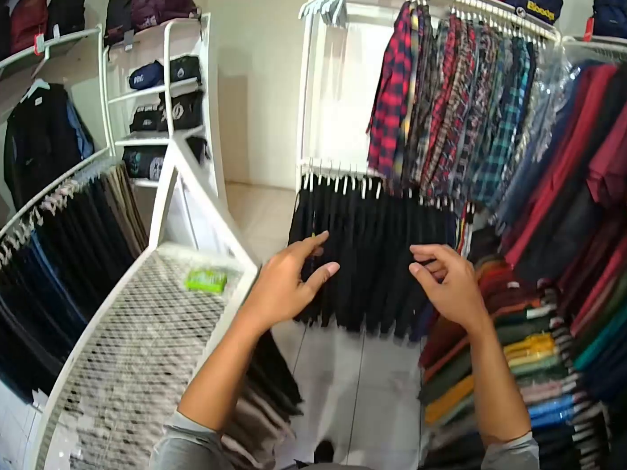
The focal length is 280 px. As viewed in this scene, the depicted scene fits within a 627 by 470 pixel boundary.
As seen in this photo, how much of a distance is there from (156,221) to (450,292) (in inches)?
28.74

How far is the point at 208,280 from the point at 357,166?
37.22 inches

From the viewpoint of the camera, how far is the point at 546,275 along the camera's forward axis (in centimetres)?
58.4

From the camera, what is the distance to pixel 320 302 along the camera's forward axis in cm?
152.6

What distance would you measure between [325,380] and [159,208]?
1.346 m

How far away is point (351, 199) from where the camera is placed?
129.5 cm

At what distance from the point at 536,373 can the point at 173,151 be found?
1.175m

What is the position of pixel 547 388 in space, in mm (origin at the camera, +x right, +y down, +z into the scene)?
(669, 459, 486)

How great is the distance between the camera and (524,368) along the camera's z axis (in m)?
0.582

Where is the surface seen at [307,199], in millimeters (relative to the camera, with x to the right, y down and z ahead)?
(-30, -171, 1324)

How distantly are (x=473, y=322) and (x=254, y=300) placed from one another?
29.7 centimetres

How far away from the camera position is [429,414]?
1.091 meters

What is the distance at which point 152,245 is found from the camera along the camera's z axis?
73.5 centimetres

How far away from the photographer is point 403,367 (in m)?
1.489

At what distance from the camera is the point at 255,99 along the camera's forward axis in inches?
98.26

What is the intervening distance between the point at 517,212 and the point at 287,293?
30.86 inches

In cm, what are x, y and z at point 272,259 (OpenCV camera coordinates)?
(-5.7, 3.4, 37.8)

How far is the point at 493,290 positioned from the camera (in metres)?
0.962
